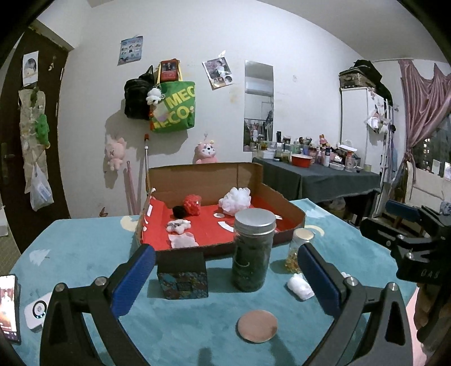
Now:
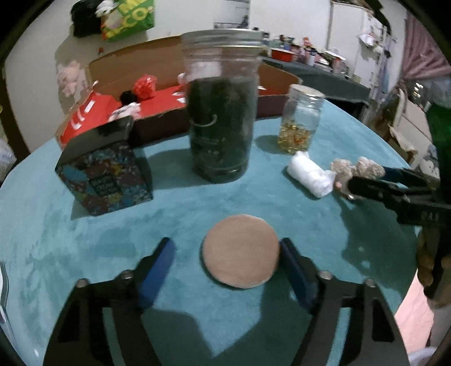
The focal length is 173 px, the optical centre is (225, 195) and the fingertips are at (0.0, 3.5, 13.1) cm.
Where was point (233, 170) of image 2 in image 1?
[255, 285]
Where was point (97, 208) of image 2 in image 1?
[172, 296]
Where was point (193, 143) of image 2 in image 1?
[235, 271]
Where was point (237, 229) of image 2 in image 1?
[256, 316]
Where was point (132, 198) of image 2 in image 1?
[196, 294]
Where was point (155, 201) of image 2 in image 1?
[209, 298]
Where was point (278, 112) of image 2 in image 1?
[289, 239]
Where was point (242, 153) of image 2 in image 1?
[261, 278]
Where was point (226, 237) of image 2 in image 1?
[250, 320]
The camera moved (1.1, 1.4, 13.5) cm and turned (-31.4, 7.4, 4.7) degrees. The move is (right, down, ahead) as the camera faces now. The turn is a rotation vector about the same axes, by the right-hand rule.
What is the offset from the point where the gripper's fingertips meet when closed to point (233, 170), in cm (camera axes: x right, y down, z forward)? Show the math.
Same point in image 1: (255, 285)
Lens distortion: too large to triangulate
Depth ~ 15.2 cm
Right of the camera = (x - centre x) * depth / focal length = (233 - 225) * 15.2 / 173 = 0.7 cm
Down from the camera = (y - centre y) * depth / focal length = (170 - 195) * 15.2 / 173 = -2.2 cm
Offset = (right, down, depth) - fingertips = (0.7, -2.2, 15.2) - (0.0, 3.5, 13.1) = (0.7, -5.7, 2.1) cm
Between the fingers? no
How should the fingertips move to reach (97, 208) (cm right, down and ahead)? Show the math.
Same point in image 1: (172, 296)
Lens distortion: too large to triangulate
Depth ~ 12.4 cm
Right of the camera ~ -11.5 cm
Down from the camera ~ 1.2 cm
Offset = (right, down, depth) - fingertips = (-11.5, 1.2, 12.4) - (0.0, 3.5, 13.1) = (-11.5, -2.3, -0.7) cm
Between the fingers? no
